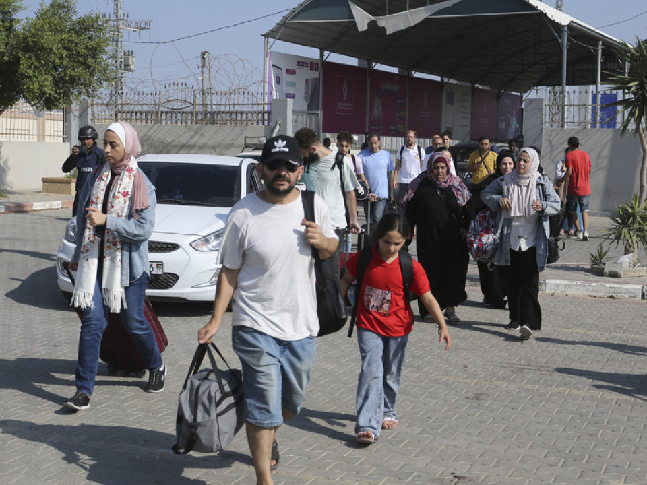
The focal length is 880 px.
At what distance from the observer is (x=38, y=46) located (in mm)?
21434

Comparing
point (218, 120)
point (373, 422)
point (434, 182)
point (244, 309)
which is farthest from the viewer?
point (218, 120)

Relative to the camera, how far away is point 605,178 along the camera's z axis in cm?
2240

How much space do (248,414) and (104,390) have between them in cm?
244

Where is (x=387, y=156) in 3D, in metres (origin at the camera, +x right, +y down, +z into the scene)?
(0.98, -1.31, 13.44)

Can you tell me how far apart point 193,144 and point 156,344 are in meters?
23.2

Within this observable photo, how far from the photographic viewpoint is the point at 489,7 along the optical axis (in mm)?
22925

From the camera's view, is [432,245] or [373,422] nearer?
[373,422]

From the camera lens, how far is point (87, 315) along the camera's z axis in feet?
18.5

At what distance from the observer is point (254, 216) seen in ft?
13.6

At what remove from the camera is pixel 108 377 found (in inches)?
258

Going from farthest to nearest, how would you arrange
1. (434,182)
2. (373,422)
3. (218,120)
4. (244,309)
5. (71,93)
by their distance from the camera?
(218,120)
(71,93)
(434,182)
(373,422)
(244,309)

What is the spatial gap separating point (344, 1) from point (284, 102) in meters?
3.80

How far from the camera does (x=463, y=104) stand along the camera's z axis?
3748 cm

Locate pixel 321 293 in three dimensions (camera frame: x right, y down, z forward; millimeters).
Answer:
(-9, 259, 4471)

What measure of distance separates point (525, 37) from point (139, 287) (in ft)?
90.7

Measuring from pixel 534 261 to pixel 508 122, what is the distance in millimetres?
35353

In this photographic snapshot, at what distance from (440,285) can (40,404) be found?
4.25 meters

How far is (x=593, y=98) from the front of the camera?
876 inches

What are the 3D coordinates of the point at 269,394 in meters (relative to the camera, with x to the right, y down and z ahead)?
(-0.25, 0.71, 4.07)

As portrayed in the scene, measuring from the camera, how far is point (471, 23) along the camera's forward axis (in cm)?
2827

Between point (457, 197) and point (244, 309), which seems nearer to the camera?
point (244, 309)
